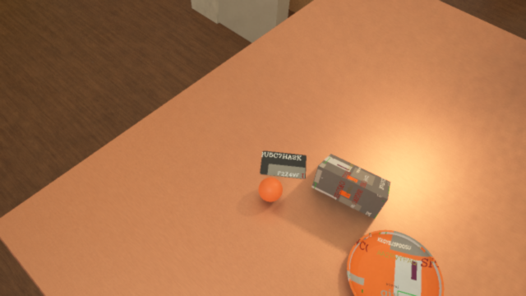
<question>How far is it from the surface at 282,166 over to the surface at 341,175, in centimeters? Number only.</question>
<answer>12.9</answer>
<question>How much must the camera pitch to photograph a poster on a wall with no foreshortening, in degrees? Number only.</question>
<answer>55</answer>
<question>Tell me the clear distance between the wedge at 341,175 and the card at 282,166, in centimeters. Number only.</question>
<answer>1.8</answer>
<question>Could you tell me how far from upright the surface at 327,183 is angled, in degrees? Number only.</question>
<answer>0</answer>
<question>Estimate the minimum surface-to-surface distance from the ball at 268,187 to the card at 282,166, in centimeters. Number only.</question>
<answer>2.5</answer>
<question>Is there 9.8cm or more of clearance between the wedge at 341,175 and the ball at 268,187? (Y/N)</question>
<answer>N</answer>
